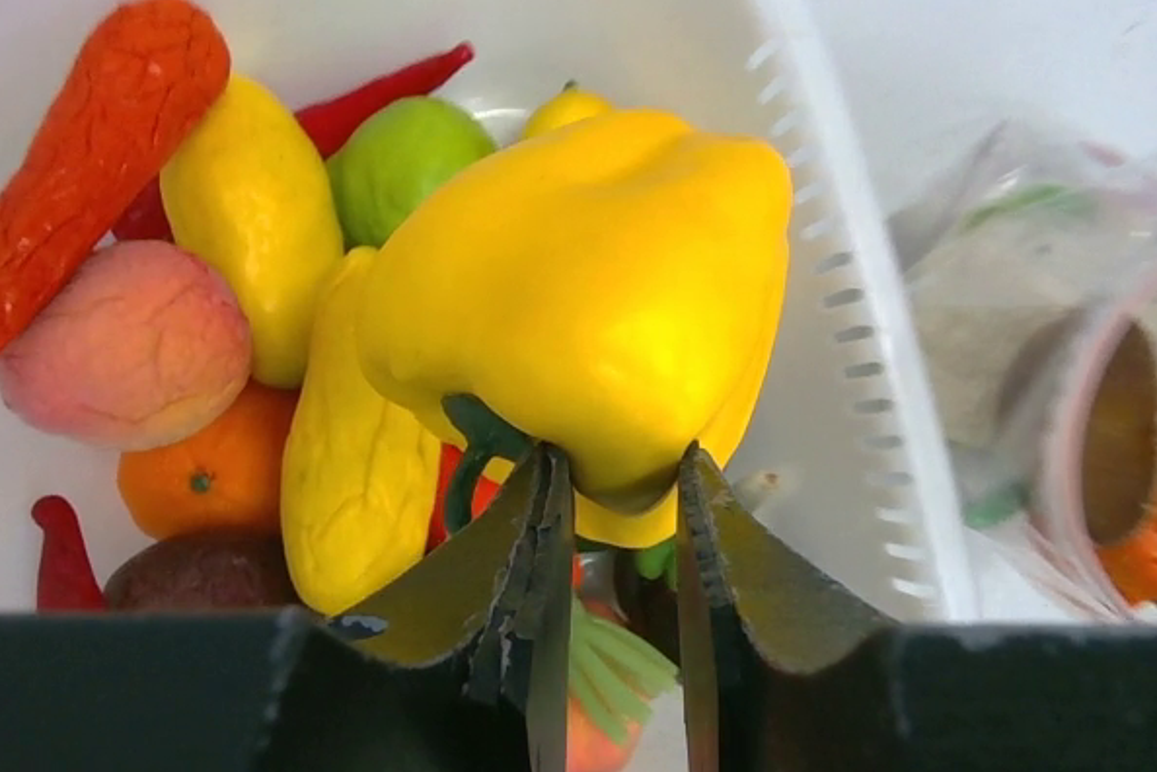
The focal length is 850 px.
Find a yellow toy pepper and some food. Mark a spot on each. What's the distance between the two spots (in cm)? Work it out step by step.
Yellow toy pepper: pixel (577, 281), depth ≈ 13.2 cm
Food: pixel (125, 365), depth ≈ 24.3 cm
Gap in the image plane ≈ 14.0 cm
Depth gap = 24.3 − 13.2 = 11.1 cm
Straight-line distance = √(gap in the image plane² + depth gap²) = √(14.0² + 11.1²) = 17.9 cm
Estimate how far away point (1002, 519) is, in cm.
30.8
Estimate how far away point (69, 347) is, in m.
0.24
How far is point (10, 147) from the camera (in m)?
0.25
